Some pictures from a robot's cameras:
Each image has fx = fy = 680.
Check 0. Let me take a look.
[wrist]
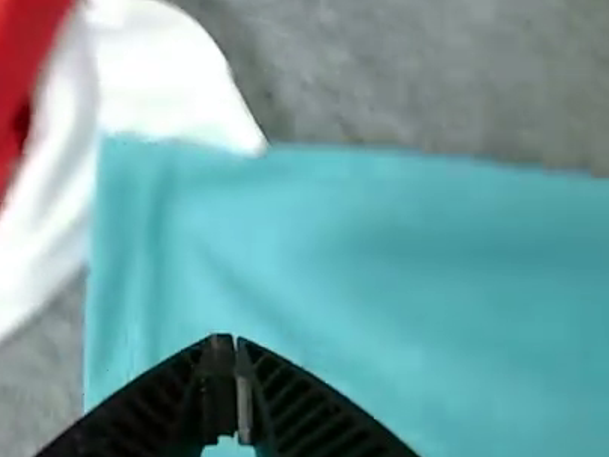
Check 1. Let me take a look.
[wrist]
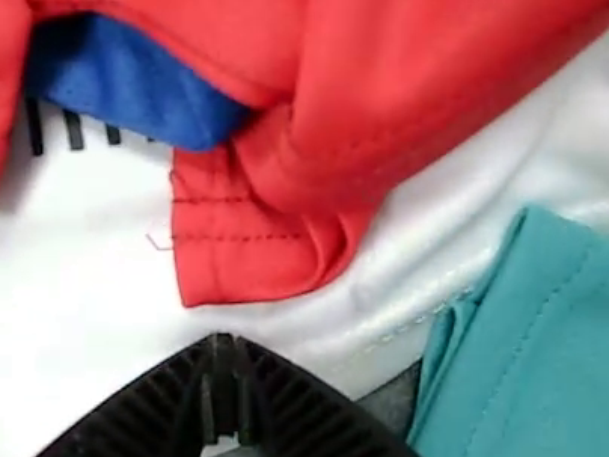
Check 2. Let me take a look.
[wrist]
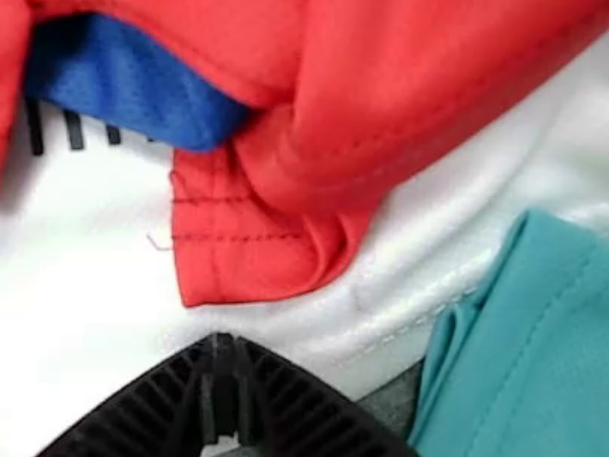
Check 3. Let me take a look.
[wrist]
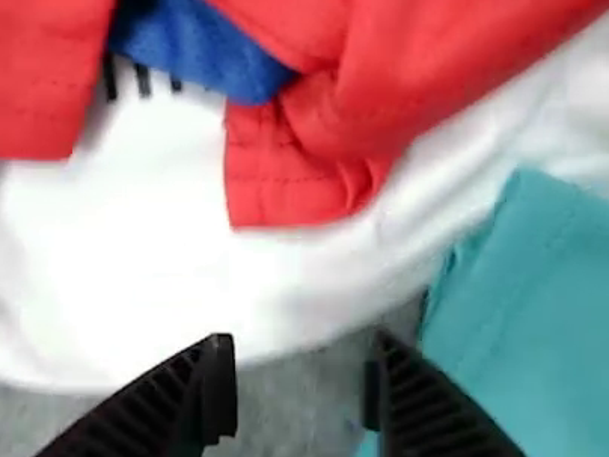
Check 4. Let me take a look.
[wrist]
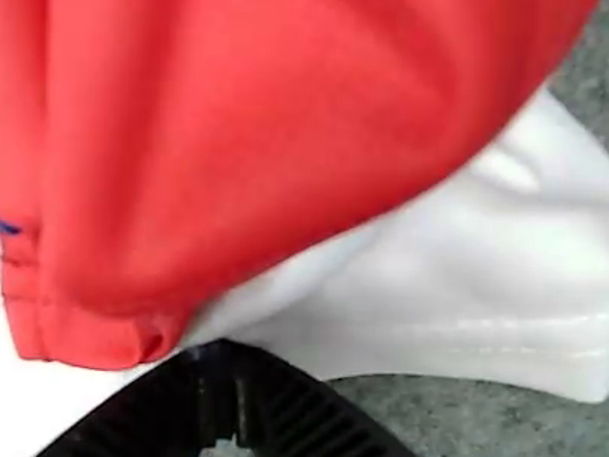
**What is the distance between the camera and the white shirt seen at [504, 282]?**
about 11.0 centimetres

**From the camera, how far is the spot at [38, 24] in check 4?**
about 7.5 centimetres

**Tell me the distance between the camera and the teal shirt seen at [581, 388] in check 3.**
about 16.2 centimetres

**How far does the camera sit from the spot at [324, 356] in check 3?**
about 15.6 centimetres

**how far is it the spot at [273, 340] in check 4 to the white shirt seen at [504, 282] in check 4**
about 3.8 centimetres

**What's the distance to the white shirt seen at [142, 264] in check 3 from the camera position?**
about 14.0 centimetres

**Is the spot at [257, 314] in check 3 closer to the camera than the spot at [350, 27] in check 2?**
no

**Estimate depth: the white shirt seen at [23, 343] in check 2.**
about 11.5 centimetres

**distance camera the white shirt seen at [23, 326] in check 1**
about 11.4 centimetres

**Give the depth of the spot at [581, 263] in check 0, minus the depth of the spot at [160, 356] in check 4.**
10.1 centimetres

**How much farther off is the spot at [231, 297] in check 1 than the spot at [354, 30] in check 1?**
about 3.0 centimetres

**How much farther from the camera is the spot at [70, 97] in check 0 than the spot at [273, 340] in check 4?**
5.4 centimetres

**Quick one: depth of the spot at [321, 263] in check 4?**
about 10.5 centimetres

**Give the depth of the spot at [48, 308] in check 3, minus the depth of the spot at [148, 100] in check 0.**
-3.7 centimetres

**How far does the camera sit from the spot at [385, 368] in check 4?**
about 12.1 centimetres

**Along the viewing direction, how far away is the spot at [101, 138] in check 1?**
about 10.9 centimetres

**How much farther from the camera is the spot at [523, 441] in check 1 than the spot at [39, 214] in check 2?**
2.3 centimetres

